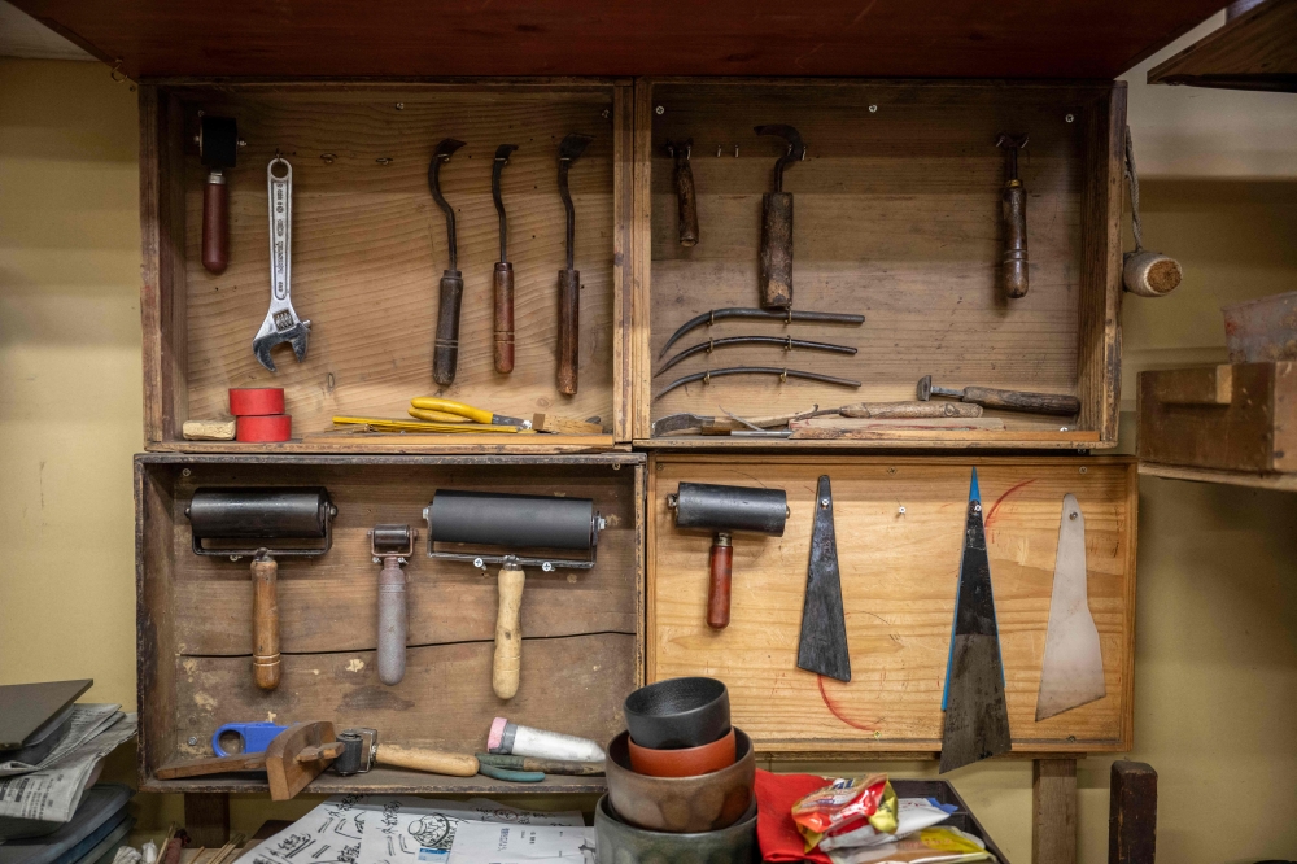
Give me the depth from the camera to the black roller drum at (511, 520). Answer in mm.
913 millimetres
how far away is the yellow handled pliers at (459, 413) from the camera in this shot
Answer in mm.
910 millimetres
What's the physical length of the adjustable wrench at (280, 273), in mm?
204 millimetres
